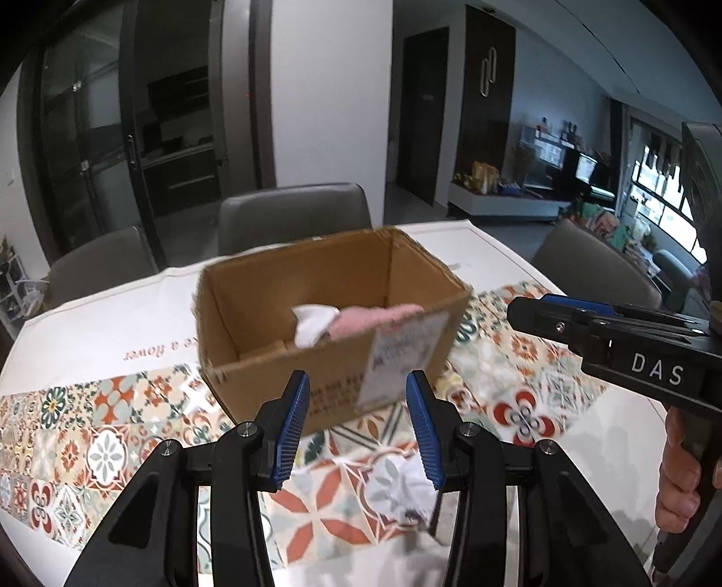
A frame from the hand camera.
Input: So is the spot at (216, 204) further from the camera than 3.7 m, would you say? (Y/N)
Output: N
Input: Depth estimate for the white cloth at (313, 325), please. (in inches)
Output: 12.6 in
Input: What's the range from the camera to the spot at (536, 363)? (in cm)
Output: 35.6 cm
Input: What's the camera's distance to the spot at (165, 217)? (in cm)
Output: 265.9 cm
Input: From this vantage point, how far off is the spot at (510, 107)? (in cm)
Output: 195.3 cm
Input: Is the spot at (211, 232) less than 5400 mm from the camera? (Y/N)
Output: Y
